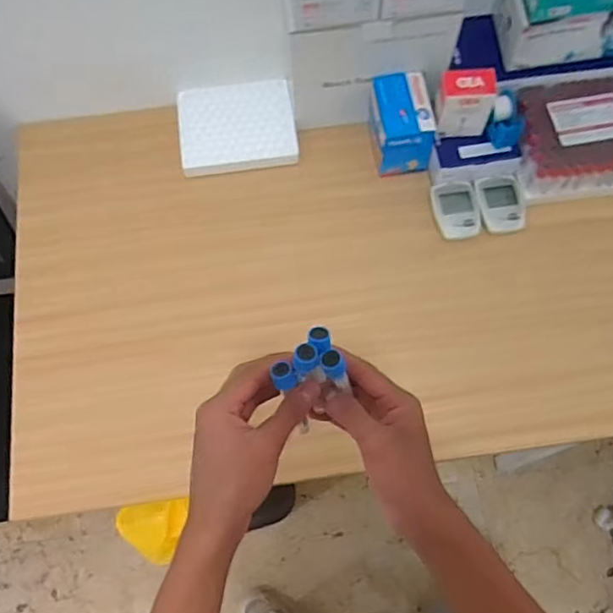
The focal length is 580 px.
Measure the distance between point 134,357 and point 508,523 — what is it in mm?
933

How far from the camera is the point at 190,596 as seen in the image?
0.351 metres

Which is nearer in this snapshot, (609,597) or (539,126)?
(539,126)

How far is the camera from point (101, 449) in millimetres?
753

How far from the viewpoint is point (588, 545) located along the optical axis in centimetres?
128.1

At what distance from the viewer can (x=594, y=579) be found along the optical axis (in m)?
1.233

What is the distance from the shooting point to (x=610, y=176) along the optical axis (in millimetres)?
775

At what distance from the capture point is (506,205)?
820mm

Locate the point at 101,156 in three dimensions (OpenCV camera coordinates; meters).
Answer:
(-0.291, -0.210, 0.830)

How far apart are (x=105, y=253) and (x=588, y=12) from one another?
688 mm

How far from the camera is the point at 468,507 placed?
1.287 m

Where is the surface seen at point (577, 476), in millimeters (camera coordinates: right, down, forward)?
(634, 400, 1339)

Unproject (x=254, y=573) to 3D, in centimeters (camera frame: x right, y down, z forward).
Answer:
(-11.8, 60.9, 127.6)

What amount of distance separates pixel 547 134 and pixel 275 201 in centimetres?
37.6

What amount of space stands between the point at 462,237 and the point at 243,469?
1.742 feet

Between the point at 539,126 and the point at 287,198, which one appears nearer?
the point at 539,126

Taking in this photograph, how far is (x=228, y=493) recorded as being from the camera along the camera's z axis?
369mm

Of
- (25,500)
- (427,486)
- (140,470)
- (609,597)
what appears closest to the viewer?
(427,486)

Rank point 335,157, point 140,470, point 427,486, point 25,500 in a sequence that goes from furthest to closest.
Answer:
point 335,157 → point 140,470 → point 25,500 → point 427,486

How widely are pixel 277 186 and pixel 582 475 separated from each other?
3.341 ft

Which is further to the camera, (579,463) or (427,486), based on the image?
(579,463)

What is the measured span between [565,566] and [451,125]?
40.14 inches

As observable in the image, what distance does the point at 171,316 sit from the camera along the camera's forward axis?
839mm
